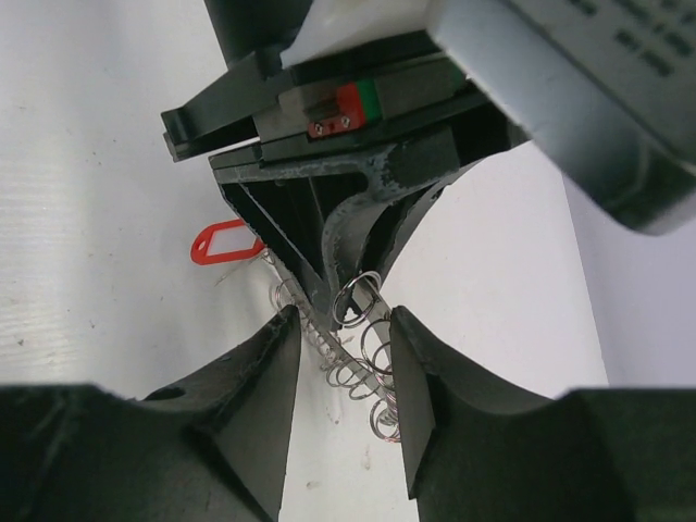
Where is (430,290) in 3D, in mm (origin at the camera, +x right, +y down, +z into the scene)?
(73, 24, 386)

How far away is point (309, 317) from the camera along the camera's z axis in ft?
0.943

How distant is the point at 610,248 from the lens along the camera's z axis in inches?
23.93

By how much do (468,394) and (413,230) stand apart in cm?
9.1

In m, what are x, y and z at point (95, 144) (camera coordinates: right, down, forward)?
(-0.139, -0.066, 0.229)

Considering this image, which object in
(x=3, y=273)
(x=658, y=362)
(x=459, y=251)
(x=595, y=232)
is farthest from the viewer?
(x=595, y=232)

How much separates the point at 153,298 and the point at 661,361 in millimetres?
634

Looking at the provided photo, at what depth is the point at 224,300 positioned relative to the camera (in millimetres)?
258

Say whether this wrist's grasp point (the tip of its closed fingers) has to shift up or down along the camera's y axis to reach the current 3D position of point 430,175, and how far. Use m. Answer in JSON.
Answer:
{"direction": "up", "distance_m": 0.036}

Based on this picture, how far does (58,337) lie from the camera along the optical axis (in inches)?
7.91

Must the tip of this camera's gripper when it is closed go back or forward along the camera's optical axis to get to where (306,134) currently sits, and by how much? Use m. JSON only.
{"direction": "back", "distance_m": 0.053}

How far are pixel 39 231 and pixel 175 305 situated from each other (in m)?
0.074

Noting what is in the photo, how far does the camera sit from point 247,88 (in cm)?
9.4

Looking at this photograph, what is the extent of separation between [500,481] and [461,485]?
1.3 cm

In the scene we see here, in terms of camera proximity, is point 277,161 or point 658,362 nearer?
point 277,161

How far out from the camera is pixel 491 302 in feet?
1.463

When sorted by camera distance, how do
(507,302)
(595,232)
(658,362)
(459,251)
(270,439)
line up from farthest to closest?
(595,232) → (658,362) → (507,302) → (459,251) → (270,439)

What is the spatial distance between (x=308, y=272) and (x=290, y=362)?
0.054 metres

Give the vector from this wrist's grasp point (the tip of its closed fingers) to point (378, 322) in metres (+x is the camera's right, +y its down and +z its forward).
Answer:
(0.013, 0.006, 0.020)

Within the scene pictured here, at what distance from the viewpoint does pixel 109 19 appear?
248 millimetres

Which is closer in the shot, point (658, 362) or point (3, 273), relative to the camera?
point (3, 273)

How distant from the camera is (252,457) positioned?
0.246ft

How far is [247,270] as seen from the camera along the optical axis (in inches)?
10.73

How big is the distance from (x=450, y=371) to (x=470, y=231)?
0.380 m

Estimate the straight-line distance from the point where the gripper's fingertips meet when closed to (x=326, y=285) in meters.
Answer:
0.016

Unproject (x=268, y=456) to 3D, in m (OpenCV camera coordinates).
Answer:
(-0.017, 0.040, 0.089)

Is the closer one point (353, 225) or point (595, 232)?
point (353, 225)
